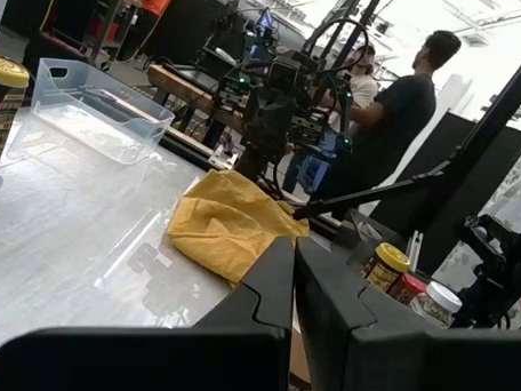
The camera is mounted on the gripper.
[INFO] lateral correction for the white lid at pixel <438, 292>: right
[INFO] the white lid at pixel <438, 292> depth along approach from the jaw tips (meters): 0.302
